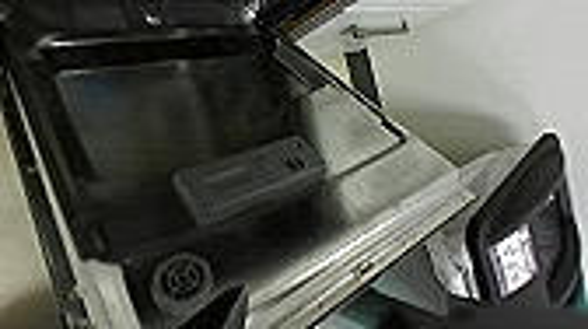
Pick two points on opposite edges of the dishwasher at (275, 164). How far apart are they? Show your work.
Physical span ~ 64.8 cm
Edge pixels: (19, 164), (449, 164)
Span in the image = 449 - 19 = 430 px
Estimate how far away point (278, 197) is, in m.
0.43
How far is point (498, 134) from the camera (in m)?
0.97
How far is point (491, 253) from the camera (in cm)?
54.5
